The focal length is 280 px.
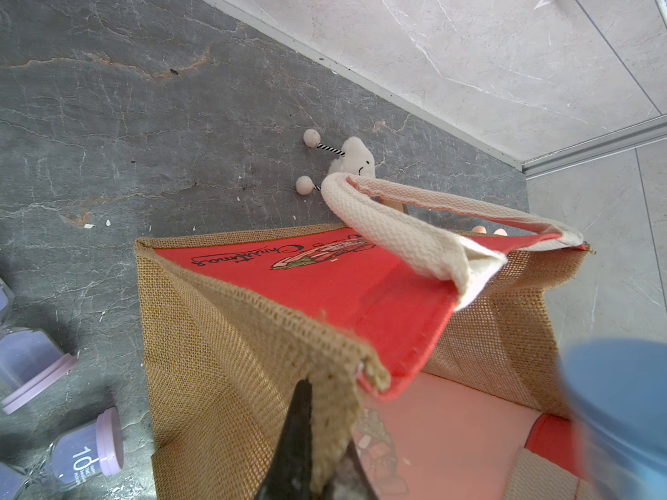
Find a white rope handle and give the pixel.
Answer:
[401, 225]

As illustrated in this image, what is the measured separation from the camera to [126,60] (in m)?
0.262

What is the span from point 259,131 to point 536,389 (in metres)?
0.348

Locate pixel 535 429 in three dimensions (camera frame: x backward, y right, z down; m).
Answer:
(-0.203, 0.136, 0.114)

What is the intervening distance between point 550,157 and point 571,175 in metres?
0.060

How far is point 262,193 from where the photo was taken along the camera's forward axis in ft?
1.079

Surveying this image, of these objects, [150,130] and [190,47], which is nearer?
[150,130]

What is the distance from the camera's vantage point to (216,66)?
1.029ft

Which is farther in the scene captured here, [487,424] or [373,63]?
[373,63]

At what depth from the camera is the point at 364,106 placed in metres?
0.441

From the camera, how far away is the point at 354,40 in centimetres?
39.4

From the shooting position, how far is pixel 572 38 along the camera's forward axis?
40.6 centimetres

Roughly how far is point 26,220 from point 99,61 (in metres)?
0.154

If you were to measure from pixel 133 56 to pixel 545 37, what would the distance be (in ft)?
1.731

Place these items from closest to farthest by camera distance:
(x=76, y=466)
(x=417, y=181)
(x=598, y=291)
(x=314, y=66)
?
(x=76, y=466), (x=314, y=66), (x=417, y=181), (x=598, y=291)

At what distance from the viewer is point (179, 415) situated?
0.222m

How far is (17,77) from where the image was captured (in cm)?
21.6

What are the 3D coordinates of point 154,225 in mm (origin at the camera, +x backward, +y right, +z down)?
(-264, -176, -23)
